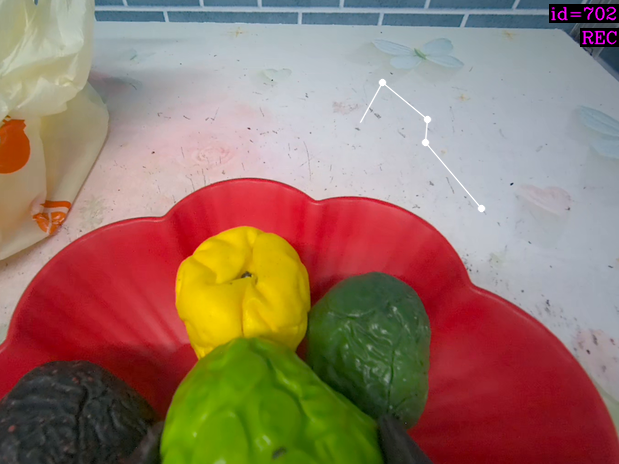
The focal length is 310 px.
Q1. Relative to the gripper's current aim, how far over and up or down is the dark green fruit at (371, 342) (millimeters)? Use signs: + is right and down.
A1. (+39, -8)

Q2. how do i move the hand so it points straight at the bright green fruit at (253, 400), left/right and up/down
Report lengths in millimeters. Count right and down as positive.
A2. (-3, -25)

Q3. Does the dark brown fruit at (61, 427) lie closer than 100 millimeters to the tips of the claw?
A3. Yes.

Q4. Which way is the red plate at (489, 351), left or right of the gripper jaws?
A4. right

